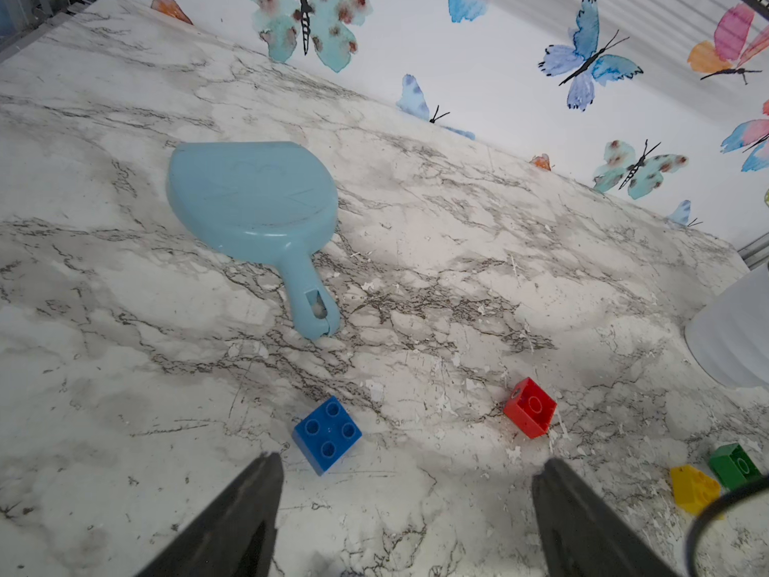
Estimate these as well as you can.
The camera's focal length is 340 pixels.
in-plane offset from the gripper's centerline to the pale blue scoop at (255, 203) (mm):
123 left / 11 up
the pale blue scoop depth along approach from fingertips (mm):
217
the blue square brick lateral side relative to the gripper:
left
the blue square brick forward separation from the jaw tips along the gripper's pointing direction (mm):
89
